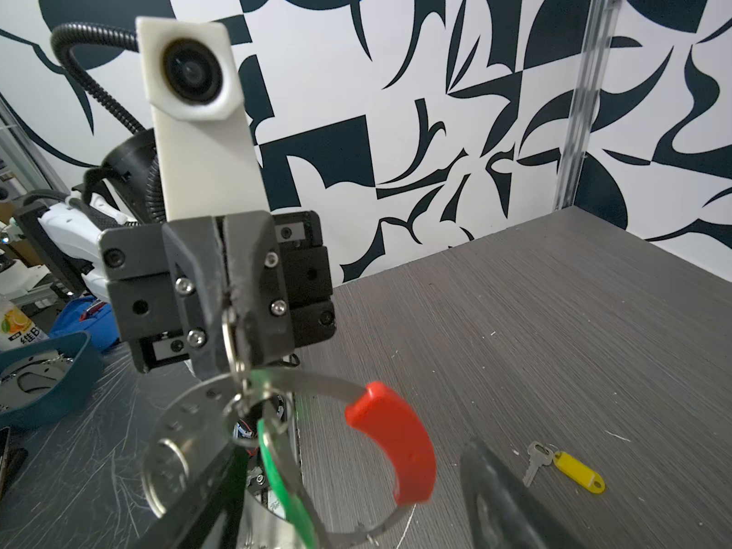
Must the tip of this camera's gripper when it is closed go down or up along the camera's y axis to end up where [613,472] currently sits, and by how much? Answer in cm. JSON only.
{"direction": "down", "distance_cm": 15.0}

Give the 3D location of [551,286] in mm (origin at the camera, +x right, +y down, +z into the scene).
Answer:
(335, 21, 568)

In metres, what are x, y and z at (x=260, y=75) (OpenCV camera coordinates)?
(-0.177, -0.311, 0.509)

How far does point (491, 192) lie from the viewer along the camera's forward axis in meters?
0.76

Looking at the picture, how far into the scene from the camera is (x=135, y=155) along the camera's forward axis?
0.624 ft

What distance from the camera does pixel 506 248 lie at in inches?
26.78

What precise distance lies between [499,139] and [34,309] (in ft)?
4.40

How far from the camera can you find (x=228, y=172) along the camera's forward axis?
0.14 meters

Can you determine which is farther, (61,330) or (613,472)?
(61,330)

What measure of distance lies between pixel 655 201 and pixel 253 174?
77.5 cm

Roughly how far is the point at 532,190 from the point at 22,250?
1.49 metres

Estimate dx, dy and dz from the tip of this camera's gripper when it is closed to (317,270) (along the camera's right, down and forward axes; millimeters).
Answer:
(-22, -53, 73)

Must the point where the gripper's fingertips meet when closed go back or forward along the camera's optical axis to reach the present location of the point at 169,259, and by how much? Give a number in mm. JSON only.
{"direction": "forward", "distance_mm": 30}

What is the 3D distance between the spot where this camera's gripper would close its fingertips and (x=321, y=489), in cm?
34.5

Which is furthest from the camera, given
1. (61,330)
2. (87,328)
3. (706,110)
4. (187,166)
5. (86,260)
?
(61,330)

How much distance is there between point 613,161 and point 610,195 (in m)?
0.07

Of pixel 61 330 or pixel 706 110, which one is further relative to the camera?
pixel 61 330

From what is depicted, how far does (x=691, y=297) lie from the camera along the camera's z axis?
50.1 cm

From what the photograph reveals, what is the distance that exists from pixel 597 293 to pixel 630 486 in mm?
297

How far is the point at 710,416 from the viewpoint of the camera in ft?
1.21

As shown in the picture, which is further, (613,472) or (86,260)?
(86,260)

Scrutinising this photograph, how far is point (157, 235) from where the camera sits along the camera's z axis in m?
0.13

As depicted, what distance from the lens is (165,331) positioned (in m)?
0.14

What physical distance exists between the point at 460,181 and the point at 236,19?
0.51 m

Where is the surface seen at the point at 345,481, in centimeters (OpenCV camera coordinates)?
(-2.6, 23.9, 37.5)

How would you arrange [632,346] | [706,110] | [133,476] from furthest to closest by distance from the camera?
[706,110], [632,346], [133,476]

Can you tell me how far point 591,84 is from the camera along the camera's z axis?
2.149 feet
